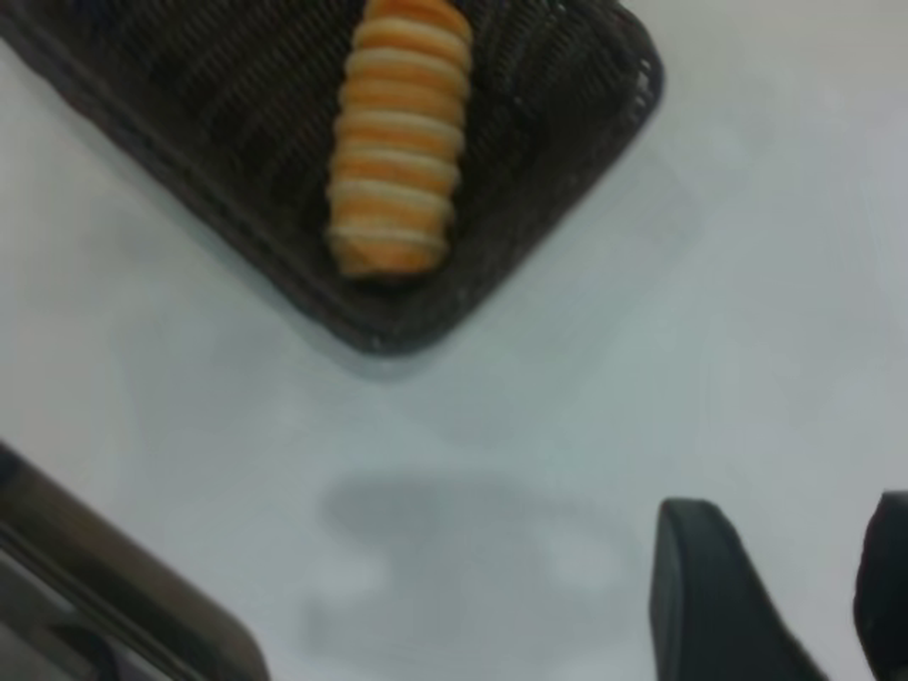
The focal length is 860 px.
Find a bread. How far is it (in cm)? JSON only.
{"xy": [399, 128], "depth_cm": 41.2}
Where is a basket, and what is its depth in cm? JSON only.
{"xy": [216, 91], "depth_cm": 45.7}
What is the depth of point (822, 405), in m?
0.48
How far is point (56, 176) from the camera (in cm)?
44.6
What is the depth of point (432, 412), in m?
0.45
